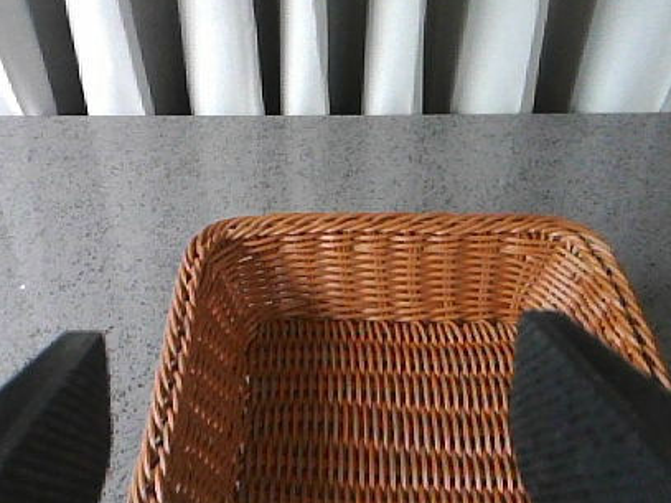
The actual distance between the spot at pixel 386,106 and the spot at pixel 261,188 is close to 14.7 cm.
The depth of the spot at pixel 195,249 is 46.6 cm.
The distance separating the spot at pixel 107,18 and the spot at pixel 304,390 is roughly 34.7 cm.
